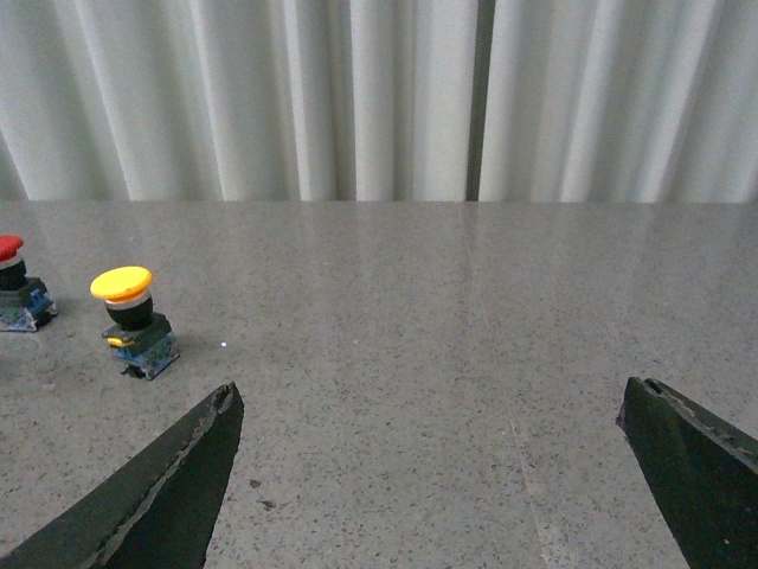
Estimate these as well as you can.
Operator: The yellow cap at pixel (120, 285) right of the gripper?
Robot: Nope.
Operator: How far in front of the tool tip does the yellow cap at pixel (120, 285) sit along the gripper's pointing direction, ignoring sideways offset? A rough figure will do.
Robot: About 20 centimeters along the axis.
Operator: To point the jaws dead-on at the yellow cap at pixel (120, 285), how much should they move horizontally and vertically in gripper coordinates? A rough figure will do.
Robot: The gripper should go 18 centimeters to the left and 8 centimeters down.
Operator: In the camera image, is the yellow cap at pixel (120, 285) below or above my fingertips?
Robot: In the camera image, the yellow cap at pixel (120, 285) is above the fingertips.
